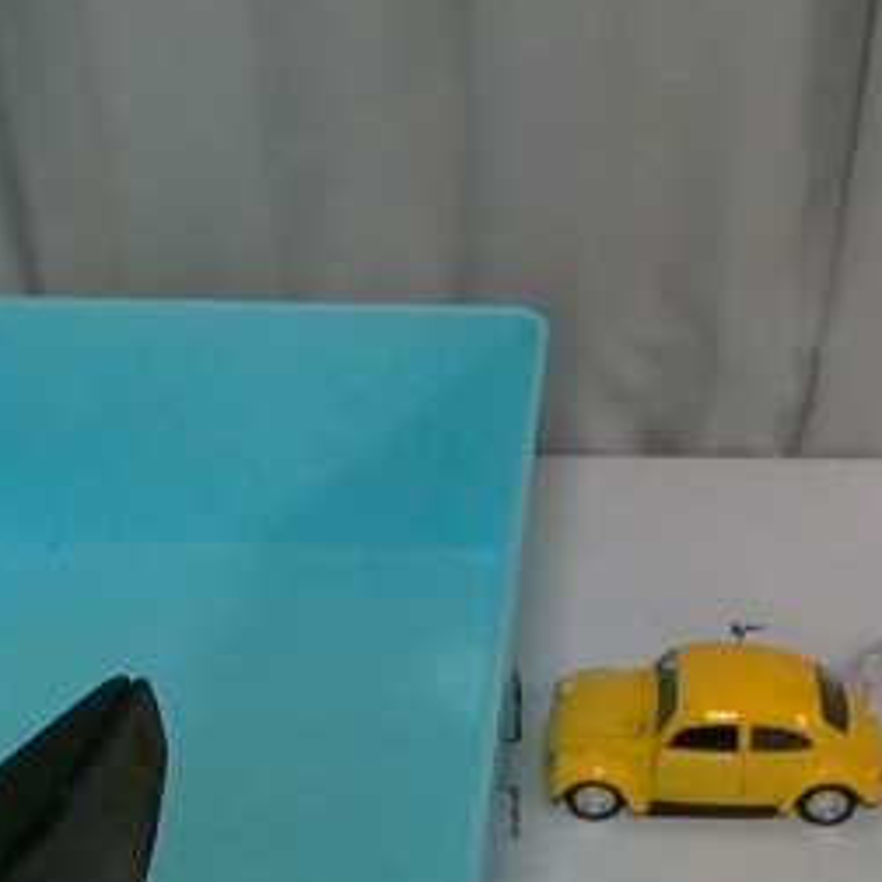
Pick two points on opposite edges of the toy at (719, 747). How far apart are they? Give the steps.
Physical size ≈ 5.0 cm
Edge pixels: (718, 808), (721, 640)
Size in pixels = √((721 - 718)² + (808 - 640)²) = 168 px
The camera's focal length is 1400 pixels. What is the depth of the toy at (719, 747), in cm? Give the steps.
Distance = focal length · physical size / size in pixels = 1400 · 5.0 / 168 = 41.7 cm
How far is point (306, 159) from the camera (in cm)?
50.1
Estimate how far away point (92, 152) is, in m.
0.50
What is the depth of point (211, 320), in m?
0.48
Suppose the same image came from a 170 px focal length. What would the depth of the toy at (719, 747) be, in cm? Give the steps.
Distance = focal length · physical size / size in pixels = 170 · 5.0 / 168 = 5.1 cm
